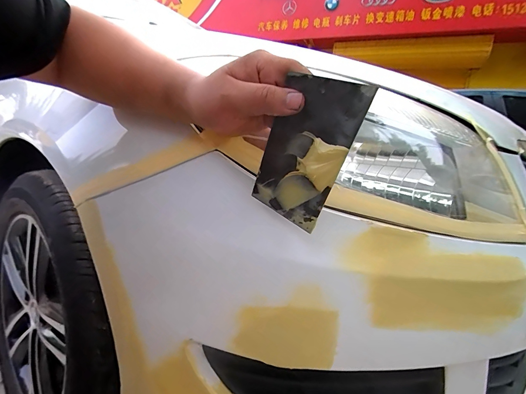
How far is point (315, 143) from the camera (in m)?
0.253
